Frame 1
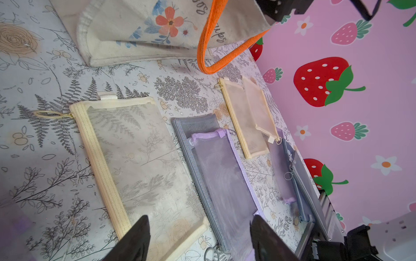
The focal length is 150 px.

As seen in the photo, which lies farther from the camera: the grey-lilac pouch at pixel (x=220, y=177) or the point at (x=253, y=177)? The point at (x=253, y=177).
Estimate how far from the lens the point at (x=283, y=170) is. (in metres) About 0.439 meters.
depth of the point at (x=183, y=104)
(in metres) About 0.317 meters.
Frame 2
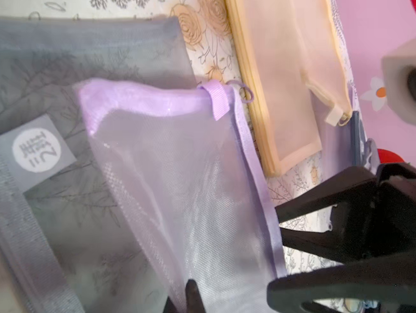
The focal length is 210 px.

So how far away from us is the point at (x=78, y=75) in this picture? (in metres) About 0.096 meters.
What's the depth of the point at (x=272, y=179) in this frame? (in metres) About 0.200 meters.
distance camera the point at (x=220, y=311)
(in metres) About 0.128 meters.
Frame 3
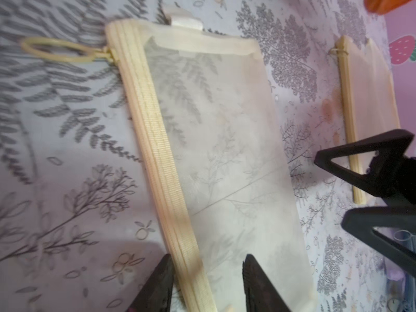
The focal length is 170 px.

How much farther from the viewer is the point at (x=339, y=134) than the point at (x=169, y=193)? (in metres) About 0.143 meters.
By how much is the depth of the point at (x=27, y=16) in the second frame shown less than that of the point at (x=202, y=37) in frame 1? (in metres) 0.130 meters.
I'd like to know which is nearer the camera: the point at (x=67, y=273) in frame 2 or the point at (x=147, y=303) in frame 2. The point at (x=67, y=273) in frame 2.
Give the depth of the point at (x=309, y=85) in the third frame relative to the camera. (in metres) About 0.203 meters.
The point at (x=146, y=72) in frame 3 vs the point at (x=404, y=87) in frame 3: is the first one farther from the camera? No.
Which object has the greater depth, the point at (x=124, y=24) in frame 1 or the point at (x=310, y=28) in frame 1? The point at (x=310, y=28) in frame 1.
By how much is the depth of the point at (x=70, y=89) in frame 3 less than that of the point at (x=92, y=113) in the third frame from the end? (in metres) 0.119 meters.
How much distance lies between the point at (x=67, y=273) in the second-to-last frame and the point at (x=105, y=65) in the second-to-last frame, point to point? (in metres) About 0.092 meters.
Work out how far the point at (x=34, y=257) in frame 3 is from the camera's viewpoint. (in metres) About 0.069 meters.
